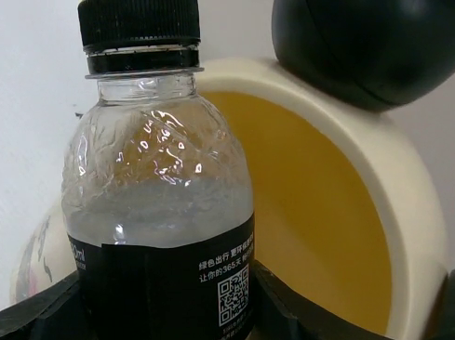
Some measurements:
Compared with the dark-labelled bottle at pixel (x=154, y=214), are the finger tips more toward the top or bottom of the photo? Bottom.
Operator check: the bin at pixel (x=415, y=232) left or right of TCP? right
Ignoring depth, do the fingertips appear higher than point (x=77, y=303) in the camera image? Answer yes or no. Yes.
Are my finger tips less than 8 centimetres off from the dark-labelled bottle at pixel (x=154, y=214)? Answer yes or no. Yes.
